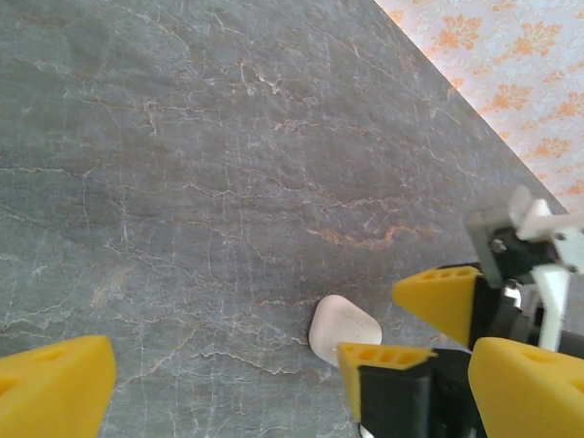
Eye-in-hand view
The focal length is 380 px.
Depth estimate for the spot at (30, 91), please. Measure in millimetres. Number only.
189
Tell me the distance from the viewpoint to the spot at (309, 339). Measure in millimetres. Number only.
263
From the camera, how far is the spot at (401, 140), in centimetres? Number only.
40.3
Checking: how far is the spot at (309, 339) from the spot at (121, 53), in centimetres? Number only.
21.9
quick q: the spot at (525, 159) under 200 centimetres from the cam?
yes
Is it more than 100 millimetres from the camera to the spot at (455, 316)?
yes
